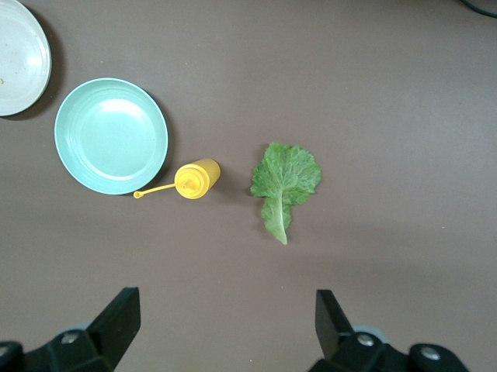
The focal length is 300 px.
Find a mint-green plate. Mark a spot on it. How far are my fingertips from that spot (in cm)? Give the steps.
Where the fingertips would meet: at (230, 296), depth ~ 16.4 cm
Mint-green plate: at (111, 129), depth ~ 53.1 cm
Forward = object depth - fingertip depth = 53.1 - 16.4 = 36.7 cm
Right of the fingertips ~ -23.6 cm
Down from the fingertips ~ -16.2 cm
Total distance = sqrt(forward**2 + right**2 + down**2) = sqrt(36.7**2 + (-23.6)**2 + (-16.2)**2) = 46.5 cm
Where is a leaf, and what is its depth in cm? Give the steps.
Pixel: (287, 176)
Opposite edges: (263, 219), (302, 149)
Span in the image = sqrt((302 - 263)**2 + (219 - 149)**2) = 80 px
True span ~ 14.0 cm
Depth = focal length * true span / span in the image = 300 * 14.0 / 80 = 52.5 cm
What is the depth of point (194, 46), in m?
0.51
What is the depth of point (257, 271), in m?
0.57
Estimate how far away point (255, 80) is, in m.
0.52
